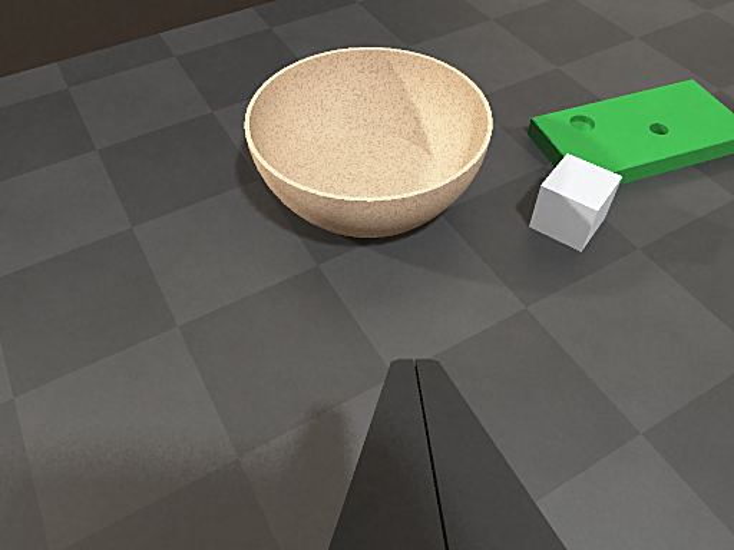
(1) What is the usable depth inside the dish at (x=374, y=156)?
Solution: Around 0.03 m.
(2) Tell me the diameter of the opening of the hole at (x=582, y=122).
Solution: Around 0.01 m.
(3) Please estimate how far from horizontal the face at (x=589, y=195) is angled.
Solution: Around 0°.
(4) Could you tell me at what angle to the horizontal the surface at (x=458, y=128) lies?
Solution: Around 65°.
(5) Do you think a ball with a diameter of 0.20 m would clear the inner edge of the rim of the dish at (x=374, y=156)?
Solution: No.
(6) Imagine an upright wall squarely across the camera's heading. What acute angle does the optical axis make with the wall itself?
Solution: Around 39°.
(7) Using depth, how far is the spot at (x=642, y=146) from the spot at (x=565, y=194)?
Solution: Around 0.06 m.
